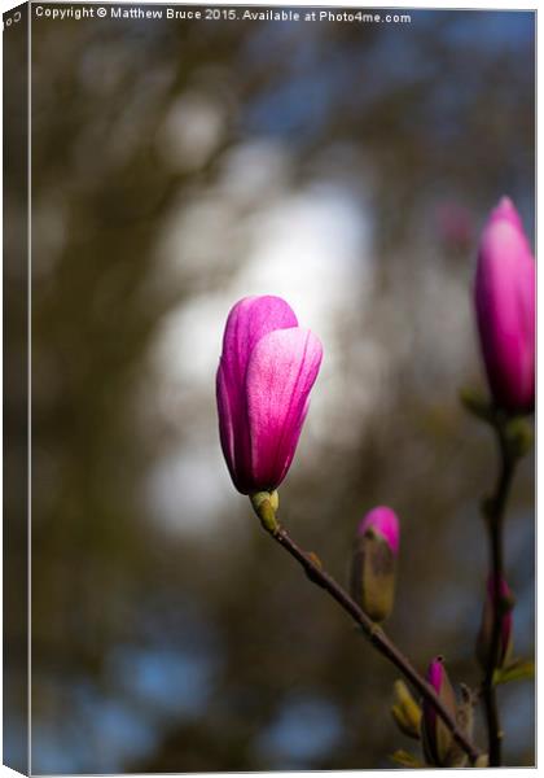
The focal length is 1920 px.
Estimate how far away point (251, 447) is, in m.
0.73
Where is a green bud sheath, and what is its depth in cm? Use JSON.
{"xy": [373, 575], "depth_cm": 76.2}
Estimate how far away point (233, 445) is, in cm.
73.6
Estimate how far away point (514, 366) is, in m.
0.67
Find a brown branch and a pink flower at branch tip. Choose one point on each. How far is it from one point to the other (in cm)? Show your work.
Brown branch: pixel (498, 611), depth: about 71.6 cm
Pink flower at branch tip: pixel (508, 309), depth: about 68.0 cm
Offset in the image plane: about 11.1 cm
Depth offset = 71.6 - 68.0 = 3.6 cm
Straight-line distance = sqrt(offset in the image plane^2 + depth offset^2) = sqrt(11.1^2 + 3.6^2) = 11.7 cm
